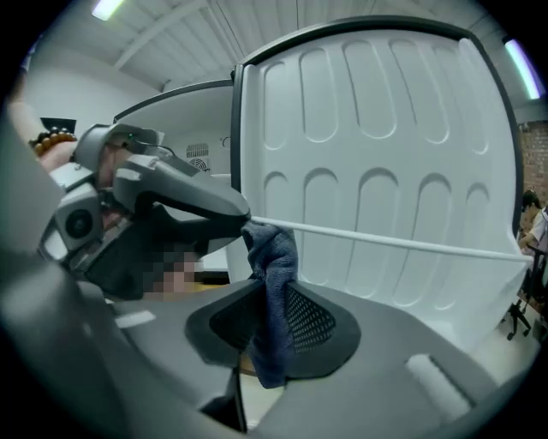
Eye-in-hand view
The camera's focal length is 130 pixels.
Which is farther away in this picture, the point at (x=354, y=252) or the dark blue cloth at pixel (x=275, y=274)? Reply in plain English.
In terms of distance to the camera, between the point at (x=354, y=252) and the dark blue cloth at pixel (x=275, y=274) the larger belongs to the point at (x=354, y=252).
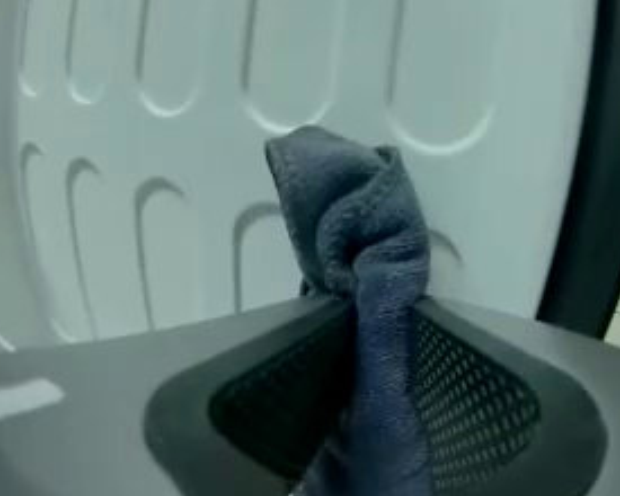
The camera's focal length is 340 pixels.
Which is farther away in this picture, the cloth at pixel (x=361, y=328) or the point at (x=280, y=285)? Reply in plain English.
In terms of distance to the camera, between the cloth at pixel (x=361, y=328) and the point at (x=280, y=285) the larger belongs to the point at (x=280, y=285).
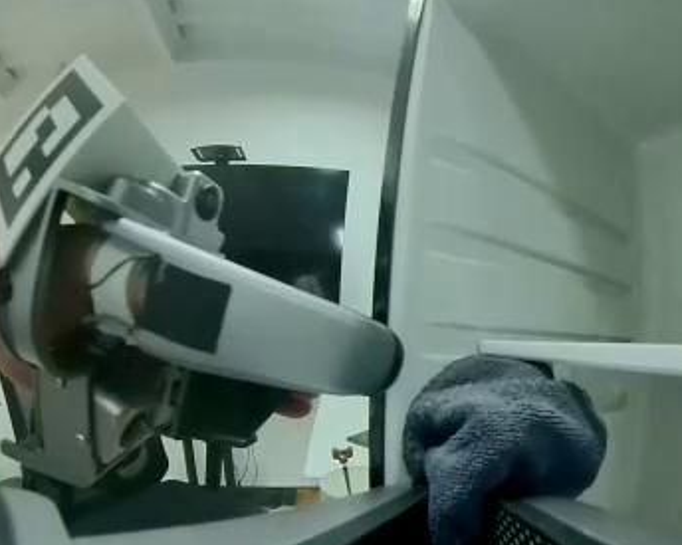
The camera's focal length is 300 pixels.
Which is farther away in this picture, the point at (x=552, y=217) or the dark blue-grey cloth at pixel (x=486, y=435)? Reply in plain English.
In terms of distance to the camera, between the point at (x=552, y=217) and the dark blue-grey cloth at pixel (x=486, y=435) the larger belongs to the point at (x=552, y=217).
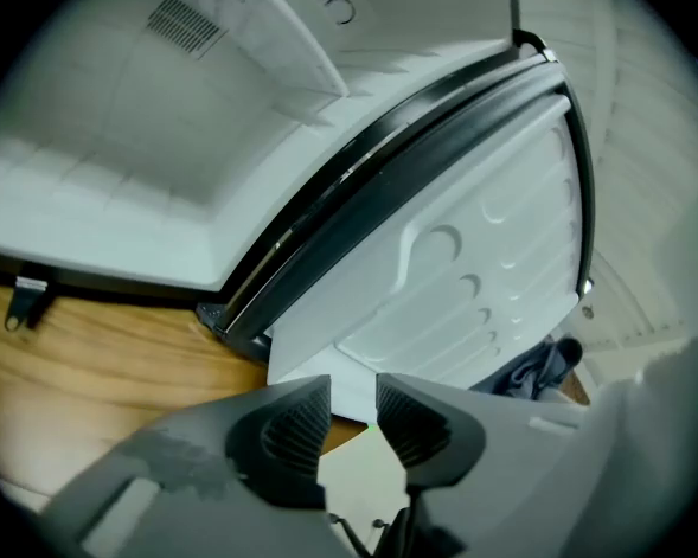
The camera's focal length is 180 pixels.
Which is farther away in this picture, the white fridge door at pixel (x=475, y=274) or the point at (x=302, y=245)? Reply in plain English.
In terms of distance to the camera, between the white fridge door at pixel (x=475, y=274) and the point at (x=302, y=245) the larger belongs to the white fridge door at pixel (x=475, y=274).
